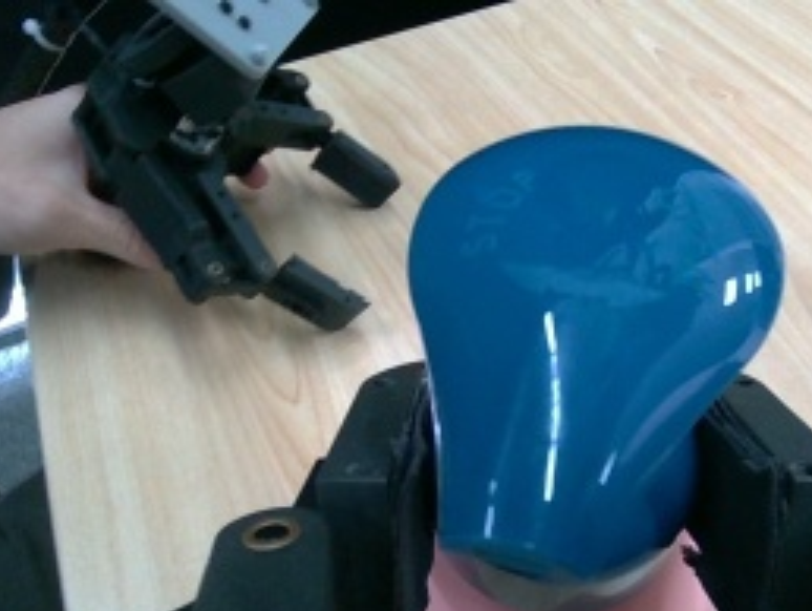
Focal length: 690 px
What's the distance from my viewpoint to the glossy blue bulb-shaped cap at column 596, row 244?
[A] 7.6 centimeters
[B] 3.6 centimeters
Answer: A
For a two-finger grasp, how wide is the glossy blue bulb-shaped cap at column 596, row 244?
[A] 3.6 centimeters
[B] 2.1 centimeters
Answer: A
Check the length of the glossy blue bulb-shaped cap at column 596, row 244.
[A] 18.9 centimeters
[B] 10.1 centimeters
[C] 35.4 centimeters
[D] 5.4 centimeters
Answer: D
